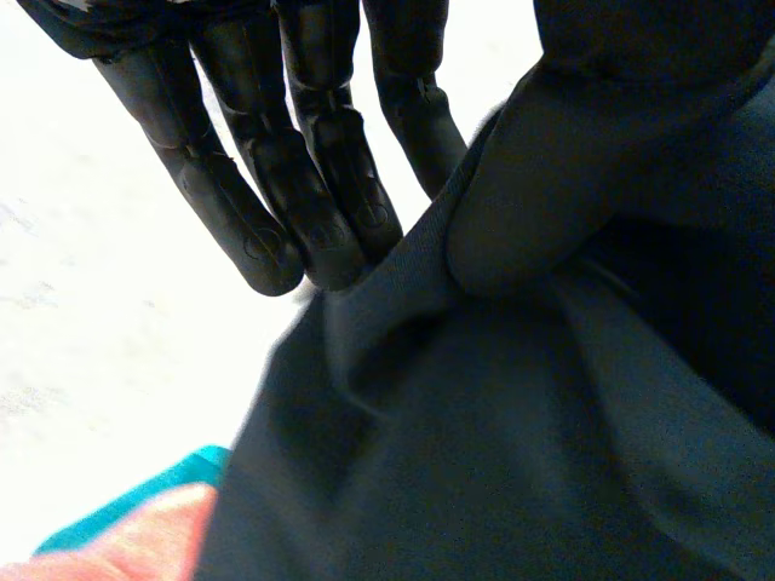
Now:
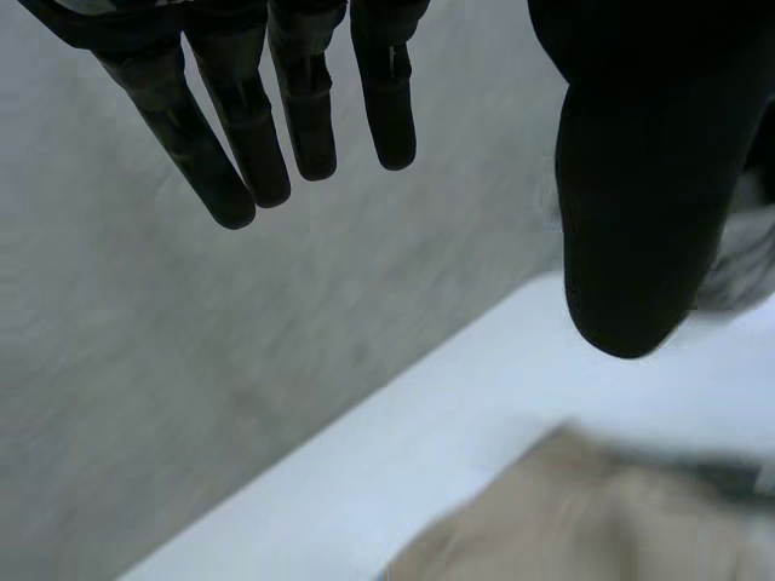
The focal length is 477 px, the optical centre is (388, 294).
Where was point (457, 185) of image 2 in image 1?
out of view
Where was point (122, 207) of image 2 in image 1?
out of view
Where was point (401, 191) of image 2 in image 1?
out of view
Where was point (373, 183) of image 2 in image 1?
out of view
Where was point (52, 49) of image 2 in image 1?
out of view
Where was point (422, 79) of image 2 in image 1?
out of view
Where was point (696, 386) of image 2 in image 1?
out of view
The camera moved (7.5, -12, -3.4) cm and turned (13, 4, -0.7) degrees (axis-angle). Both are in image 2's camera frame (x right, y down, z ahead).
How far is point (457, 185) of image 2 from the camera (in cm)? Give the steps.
Match in image 1: out of view, so can't triangulate
Depth by eye ≈ 86.2 cm
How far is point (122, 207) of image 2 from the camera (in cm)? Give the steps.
Match in image 1: out of view, so can't triangulate
Depth by eye ≈ 57.4 cm
